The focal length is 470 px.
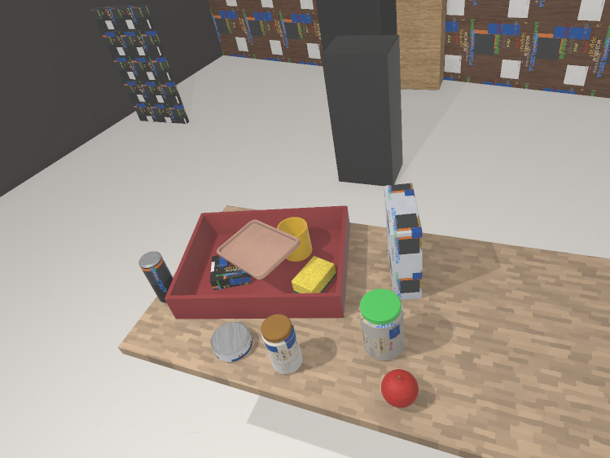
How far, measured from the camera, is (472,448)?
78.0 centimetres

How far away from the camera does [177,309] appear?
1077 mm

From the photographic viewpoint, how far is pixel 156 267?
1071 millimetres

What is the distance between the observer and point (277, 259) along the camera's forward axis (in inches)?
40.97

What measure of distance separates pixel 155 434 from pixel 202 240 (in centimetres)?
84.8

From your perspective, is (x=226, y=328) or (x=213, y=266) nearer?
(x=226, y=328)

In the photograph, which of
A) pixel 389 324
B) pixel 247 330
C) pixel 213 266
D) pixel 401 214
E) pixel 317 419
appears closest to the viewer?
pixel 389 324

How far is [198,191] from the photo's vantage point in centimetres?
274.6

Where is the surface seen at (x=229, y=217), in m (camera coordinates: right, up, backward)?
(-0.204, 0.032, -1.260)

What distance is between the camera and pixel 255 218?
1.25 meters

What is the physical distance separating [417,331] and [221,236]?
0.60 m

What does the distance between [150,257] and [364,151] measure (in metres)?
1.54

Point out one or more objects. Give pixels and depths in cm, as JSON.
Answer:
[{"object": "jar", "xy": [282, 344], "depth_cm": 87.4}, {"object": "tray", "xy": [258, 248], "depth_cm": 111.6}, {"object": "box", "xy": [404, 240], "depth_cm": 91.6}]

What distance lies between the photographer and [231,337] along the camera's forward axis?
0.99 meters

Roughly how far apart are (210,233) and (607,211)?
182.0 cm

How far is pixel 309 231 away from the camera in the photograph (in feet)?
4.12

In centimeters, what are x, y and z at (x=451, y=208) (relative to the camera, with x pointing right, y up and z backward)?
(72.2, 10.2, -228.2)

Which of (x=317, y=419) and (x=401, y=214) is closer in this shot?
(x=401, y=214)
